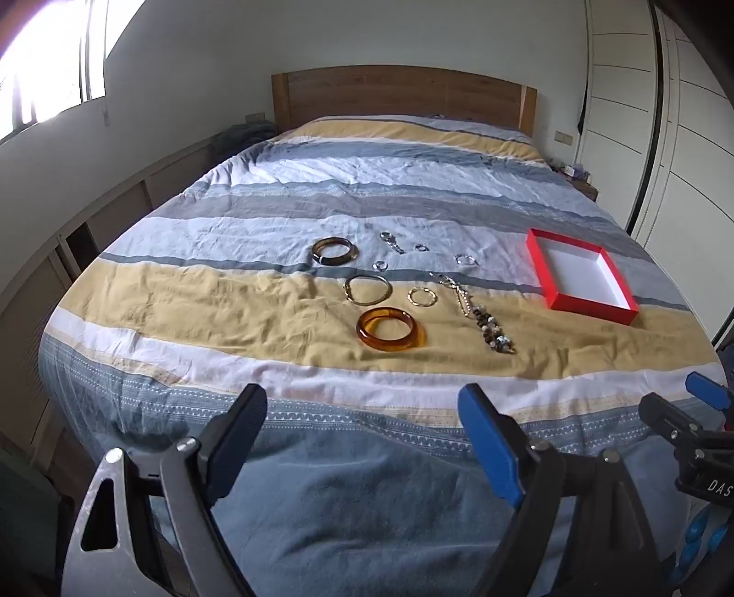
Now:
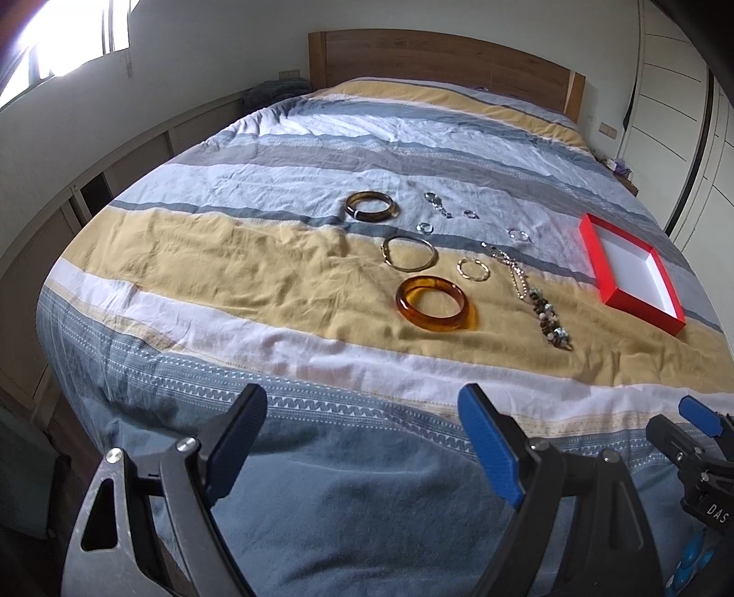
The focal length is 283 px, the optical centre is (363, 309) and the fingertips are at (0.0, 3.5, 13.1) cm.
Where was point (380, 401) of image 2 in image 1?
[346, 409]
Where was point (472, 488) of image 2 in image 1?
[423, 472]
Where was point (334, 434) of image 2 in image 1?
[312, 436]
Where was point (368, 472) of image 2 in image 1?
[339, 464]
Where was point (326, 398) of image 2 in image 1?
[305, 411]
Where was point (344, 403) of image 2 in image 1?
[318, 413]
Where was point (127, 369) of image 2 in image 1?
[141, 403]
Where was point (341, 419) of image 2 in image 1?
[317, 425]
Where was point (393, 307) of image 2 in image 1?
[355, 336]
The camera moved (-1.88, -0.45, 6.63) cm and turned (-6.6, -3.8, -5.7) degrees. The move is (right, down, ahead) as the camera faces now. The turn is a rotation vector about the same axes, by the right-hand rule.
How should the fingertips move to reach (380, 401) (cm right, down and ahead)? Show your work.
In image 1: (346, 409)
Lens distortion: too large to triangulate
Estimated depth ≈ 20.2 cm
Right of the camera ≈ 1.3 cm
Down from the camera ≈ 6.8 cm
Offset = (right, down, depth) - fingertips = (1.3, 6.8, 20.2) - (0.0, 3.5, 13.1) = (1.3, 3.3, 7.1) cm
Between the fingers? no
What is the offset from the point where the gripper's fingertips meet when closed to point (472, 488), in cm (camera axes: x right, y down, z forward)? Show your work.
In image 1: (423, 472)
Lens distortion: too large to triangulate
Estimated depth ≈ 14.8 cm
Right of the camera ≈ 7.1 cm
Down from the camera ≈ 11.7 cm
Offset = (right, down, depth) - fingertips = (7.1, 11.7, 14.8) - (0.0, 3.5, 13.1) = (7.1, 8.2, 1.7) cm
Between the fingers? no
